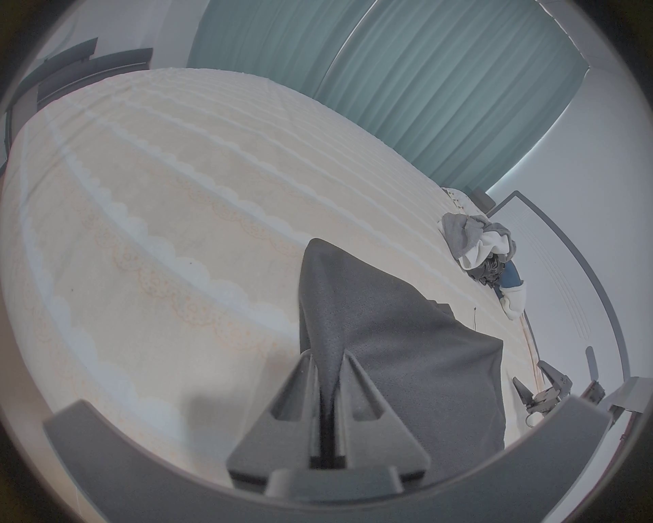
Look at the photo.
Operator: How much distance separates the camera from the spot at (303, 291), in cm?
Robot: Roughly 12.1 centimetres.
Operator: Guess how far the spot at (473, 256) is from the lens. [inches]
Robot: It's about 12.8 inches away.
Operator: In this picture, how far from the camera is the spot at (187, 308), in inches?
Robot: Maybe 3.2 inches.
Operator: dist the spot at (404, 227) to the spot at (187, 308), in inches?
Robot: Looks like 11.8 inches.
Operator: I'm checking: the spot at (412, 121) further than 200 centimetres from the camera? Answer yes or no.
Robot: No.
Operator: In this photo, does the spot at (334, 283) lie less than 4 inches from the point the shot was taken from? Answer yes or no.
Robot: No.
